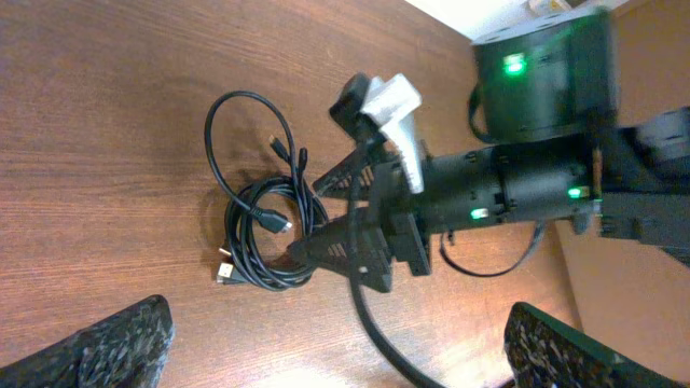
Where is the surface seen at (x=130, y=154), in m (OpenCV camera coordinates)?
(-0.195, -0.036, 0.316)

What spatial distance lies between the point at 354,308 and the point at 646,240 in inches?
12.25

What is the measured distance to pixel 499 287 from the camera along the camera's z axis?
0.66 m

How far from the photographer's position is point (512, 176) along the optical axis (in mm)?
220

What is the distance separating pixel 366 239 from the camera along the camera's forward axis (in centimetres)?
22.6

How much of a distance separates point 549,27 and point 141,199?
330mm

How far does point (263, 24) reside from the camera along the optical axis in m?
0.45

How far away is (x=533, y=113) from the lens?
193mm

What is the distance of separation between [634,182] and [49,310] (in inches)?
15.20

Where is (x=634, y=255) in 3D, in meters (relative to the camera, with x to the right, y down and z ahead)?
(0.659, 0.140, 0.790)

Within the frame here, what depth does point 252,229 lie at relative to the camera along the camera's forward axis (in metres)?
0.34

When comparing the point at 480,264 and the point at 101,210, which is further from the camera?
the point at 480,264

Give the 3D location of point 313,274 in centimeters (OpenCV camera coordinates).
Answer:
(-3.8, 9.2, 40.4)

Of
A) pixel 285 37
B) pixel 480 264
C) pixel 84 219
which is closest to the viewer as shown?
pixel 84 219

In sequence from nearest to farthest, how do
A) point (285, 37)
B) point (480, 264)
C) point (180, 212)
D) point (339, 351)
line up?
point (180, 212), point (339, 351), point (285, 37), point (480, 264)

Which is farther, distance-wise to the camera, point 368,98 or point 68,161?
point 68,161

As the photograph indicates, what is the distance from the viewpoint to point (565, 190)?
0.21 metres

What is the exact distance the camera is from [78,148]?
0.29 m

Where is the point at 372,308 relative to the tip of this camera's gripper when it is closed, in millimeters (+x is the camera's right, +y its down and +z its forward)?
(35, 113, 353)

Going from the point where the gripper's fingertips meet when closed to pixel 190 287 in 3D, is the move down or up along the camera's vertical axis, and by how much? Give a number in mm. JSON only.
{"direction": "down", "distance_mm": 51}

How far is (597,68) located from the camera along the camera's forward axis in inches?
6.98

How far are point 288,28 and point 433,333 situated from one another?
0.48 meters

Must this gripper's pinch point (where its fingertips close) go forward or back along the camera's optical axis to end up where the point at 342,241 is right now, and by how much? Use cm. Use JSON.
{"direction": "forward", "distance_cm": 15.1}

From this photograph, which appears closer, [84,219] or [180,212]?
[84,219]

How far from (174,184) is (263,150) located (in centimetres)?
10.8

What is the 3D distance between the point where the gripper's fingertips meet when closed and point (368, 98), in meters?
0.15
